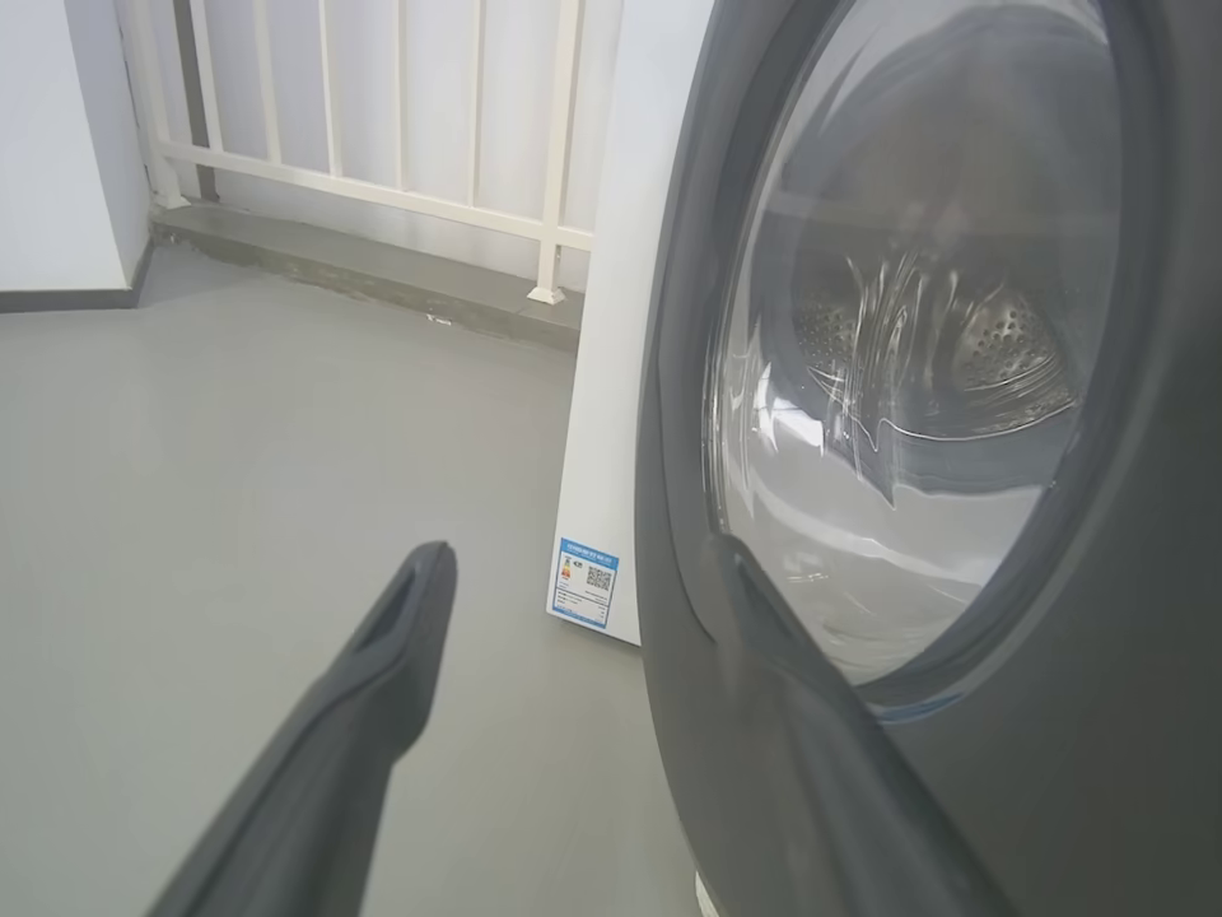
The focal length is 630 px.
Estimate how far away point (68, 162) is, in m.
1.133
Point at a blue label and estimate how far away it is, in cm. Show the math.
Position in the image: (584, 582)
Endpoints: (554, 578), (614, 590)
Size in pixels = sqrt((614 - 554)**2 + (590 - 578)**2) = 61 px
Real size ~ 6.5 cm
Depth = focal length * real size / size in pixels = 630 * 6.5 / 61 = 67.1 cm
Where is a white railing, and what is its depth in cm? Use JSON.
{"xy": [400, 126], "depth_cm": 129.5}
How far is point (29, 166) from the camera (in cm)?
111.6
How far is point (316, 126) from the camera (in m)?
1.347
